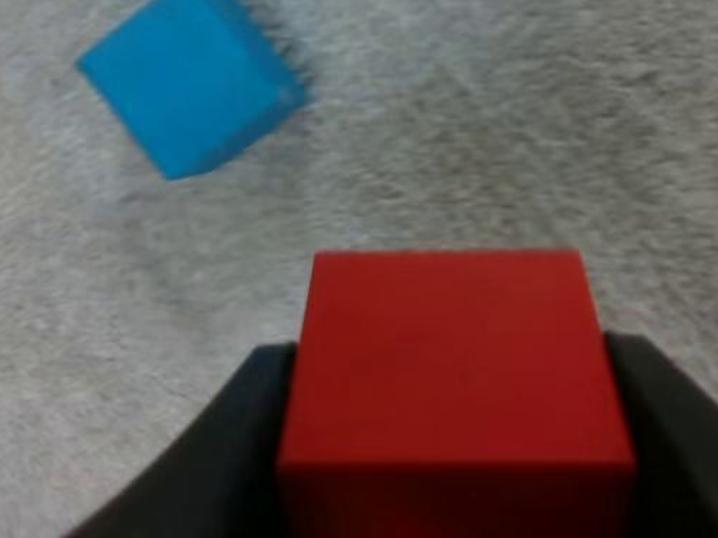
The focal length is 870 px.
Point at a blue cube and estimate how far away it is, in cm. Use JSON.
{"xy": [191, 73], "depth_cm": 21.9}
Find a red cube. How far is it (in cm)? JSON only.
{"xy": [456, 373], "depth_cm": 10.9}
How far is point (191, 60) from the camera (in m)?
0.22
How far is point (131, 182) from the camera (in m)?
0.26
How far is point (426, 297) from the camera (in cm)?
12.0
